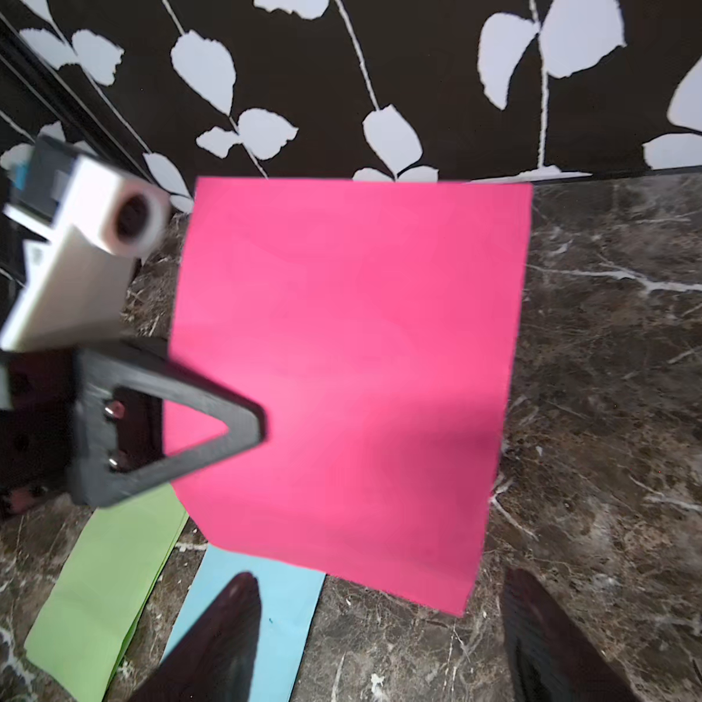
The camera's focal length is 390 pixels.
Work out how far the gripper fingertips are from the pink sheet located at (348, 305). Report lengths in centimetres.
Roughly 9.1 centimetres
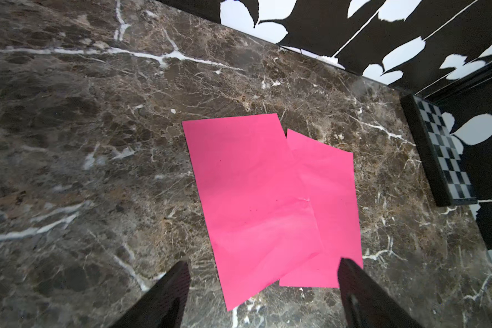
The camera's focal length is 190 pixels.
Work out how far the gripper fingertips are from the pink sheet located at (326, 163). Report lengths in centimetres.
Roughly 26.1 centimetres
